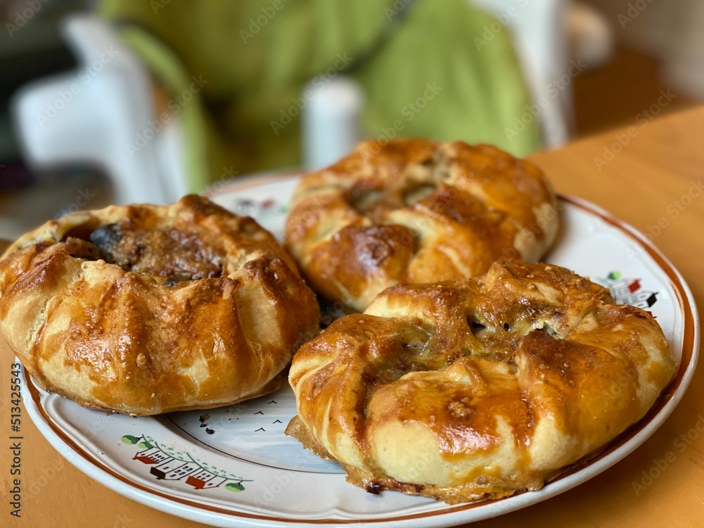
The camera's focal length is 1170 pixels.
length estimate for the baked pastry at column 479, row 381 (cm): 11.5
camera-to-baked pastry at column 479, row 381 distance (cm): 34.5
